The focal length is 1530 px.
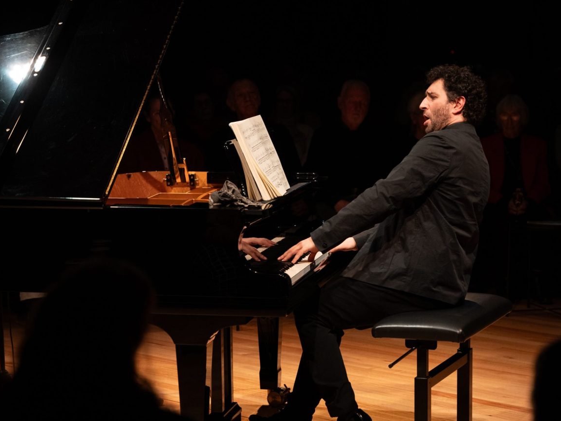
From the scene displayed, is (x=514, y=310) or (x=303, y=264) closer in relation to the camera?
(x=303, y=264)

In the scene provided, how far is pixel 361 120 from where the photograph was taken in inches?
380

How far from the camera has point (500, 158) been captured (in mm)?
10016

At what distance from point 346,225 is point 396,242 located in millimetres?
203

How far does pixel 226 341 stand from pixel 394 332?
1287 mm

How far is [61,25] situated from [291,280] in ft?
4.98

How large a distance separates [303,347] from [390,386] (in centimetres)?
187

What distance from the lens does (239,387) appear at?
724cm

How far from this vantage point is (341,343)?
870cm

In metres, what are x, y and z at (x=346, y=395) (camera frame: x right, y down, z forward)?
(0.22, 0.61, 5.09)

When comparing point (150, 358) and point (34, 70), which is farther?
point (150, 358)

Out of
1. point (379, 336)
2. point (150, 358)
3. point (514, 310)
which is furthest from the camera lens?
point (514, 310)

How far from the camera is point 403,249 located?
5191 millimetres

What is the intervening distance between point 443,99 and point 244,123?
0.71m

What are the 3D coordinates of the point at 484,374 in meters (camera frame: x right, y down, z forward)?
(0.99, 0.79, 7.45)

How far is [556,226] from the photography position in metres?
9.23

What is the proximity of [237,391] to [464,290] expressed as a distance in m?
2.07

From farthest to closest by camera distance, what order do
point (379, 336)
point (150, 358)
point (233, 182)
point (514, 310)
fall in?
point (514, 310), point (150, 358), point (233, 182), point (379, 336)

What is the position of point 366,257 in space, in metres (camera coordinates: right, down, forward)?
(0.30, 0.16, 5.33)

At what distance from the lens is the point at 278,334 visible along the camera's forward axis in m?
6.25

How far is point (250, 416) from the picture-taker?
6.07 meters

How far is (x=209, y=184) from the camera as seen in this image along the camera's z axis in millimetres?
6797

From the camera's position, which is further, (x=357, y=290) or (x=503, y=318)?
(x=503, y=318)
